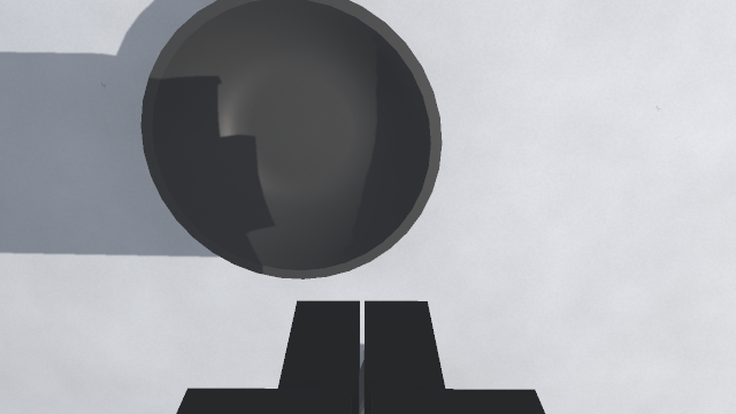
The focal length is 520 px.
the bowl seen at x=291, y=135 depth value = 163 millimetres.
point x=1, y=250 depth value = 185 millimetres.
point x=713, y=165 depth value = 169 millimetres.
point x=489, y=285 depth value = 187 millimetres.
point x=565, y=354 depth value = 197 millimetres.
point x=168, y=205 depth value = 149 millimetres.
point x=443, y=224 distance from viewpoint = 178 millimetres.
